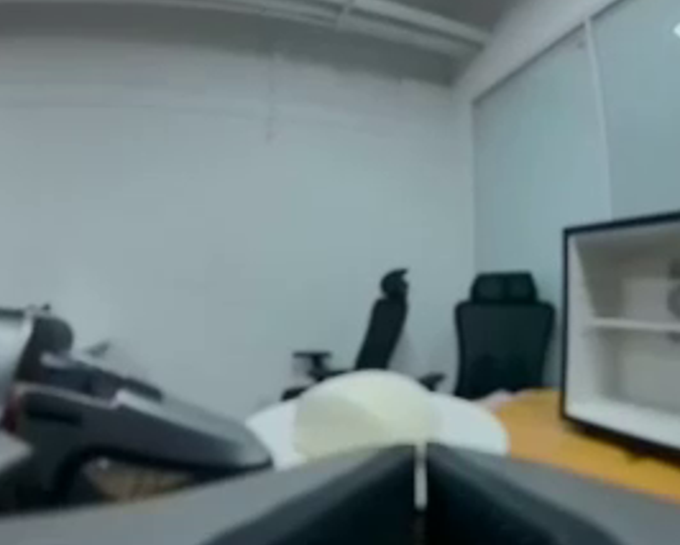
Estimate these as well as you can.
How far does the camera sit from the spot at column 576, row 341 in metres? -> 0.7 meters
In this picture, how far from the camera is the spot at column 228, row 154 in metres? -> 2.3 meters
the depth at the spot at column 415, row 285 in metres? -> 2.4 meters
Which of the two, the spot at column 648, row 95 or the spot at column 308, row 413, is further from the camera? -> the spot at column 648, row 95
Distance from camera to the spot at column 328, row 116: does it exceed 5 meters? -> no
